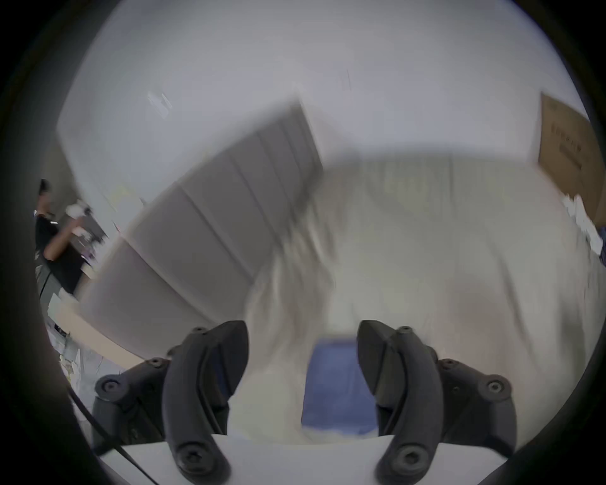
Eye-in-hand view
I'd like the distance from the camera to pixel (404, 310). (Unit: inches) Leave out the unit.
13.1
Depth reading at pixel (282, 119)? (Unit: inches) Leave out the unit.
24.6
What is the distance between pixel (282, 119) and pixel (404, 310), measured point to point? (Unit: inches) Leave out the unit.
30.8
